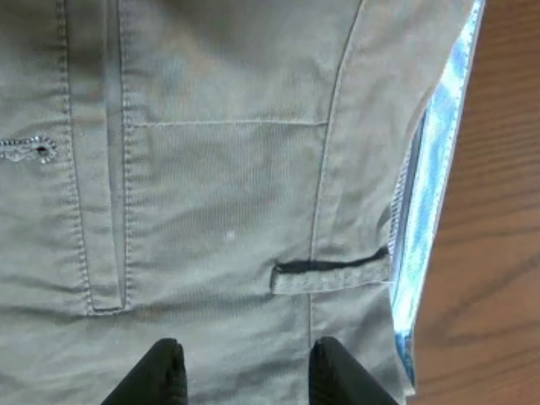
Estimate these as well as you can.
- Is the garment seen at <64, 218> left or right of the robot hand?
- Left
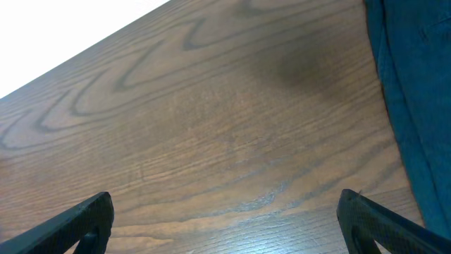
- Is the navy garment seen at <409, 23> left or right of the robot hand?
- Right
